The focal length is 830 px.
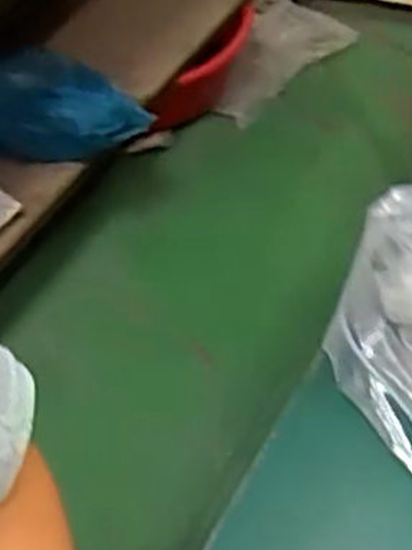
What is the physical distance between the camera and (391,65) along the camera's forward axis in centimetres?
168.7

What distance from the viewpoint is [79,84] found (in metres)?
1.276

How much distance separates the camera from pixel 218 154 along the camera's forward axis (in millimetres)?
1590

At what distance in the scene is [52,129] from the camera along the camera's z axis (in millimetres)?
1248

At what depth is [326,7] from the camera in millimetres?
1822

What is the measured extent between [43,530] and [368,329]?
0.759ft

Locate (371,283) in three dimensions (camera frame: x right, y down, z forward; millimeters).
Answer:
(93, 5, 479)

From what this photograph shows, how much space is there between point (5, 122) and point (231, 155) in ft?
1.570

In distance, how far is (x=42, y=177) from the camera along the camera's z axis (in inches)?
49.75

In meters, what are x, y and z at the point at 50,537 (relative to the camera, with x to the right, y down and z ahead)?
(-0.066, 0.112, 0.347)

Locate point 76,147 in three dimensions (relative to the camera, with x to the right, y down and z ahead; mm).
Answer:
(-194, -190, 1243)

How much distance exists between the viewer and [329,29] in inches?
69.27

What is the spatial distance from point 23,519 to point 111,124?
94.6 centimetres

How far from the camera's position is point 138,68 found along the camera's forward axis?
53.54 inches

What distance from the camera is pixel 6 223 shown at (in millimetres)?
1208
